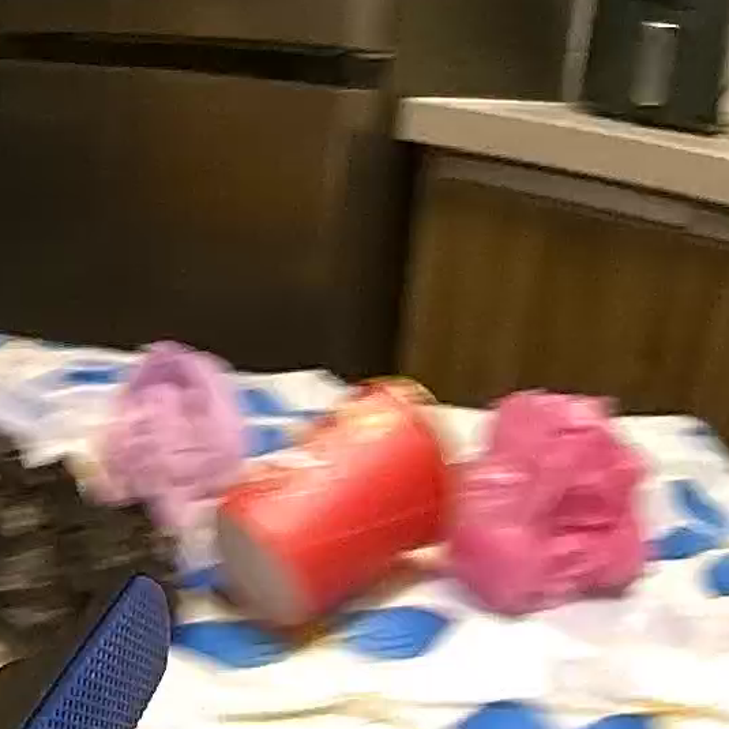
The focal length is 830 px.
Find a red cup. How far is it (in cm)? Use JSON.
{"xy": [314, 522], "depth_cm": 27.2}
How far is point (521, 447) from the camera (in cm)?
35.6
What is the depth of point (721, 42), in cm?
113.2
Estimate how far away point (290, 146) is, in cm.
87.6
